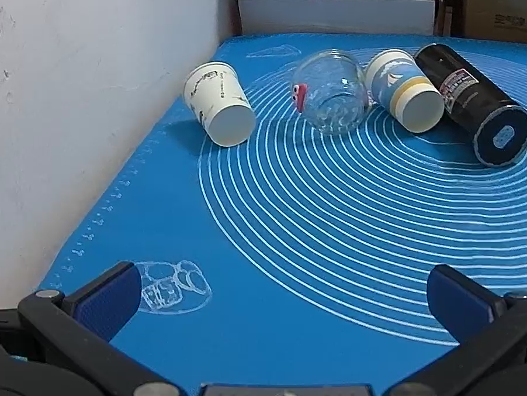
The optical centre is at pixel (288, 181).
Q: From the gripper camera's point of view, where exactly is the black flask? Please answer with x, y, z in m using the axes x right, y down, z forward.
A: (0.174, -0.057, 0.385)
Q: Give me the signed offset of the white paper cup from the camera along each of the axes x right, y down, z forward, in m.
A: (-0.066, -0.052, 0.419)
